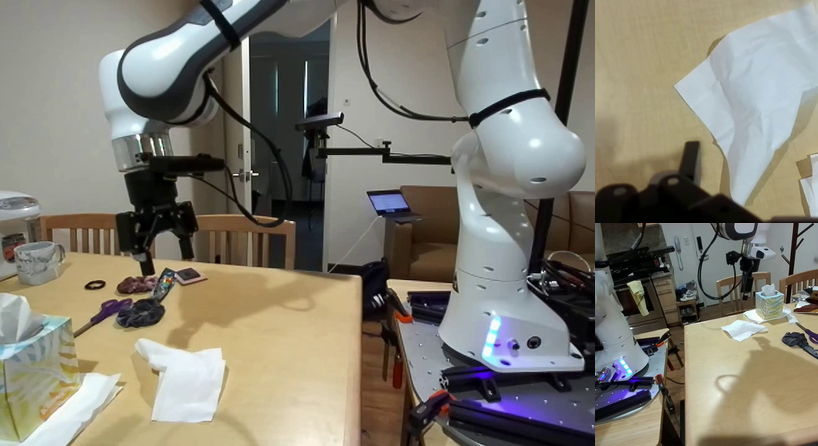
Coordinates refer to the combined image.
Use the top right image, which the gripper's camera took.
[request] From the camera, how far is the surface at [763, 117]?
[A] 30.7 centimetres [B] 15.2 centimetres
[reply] A
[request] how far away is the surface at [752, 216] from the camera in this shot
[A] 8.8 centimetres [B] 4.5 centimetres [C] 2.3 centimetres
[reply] A
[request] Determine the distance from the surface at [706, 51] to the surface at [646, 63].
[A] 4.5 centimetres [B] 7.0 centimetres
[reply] B
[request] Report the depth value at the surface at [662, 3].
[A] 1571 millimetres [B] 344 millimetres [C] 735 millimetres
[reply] B
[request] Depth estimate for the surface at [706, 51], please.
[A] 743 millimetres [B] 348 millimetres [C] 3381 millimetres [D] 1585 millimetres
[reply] B
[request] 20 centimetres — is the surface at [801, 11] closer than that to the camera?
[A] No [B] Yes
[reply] A
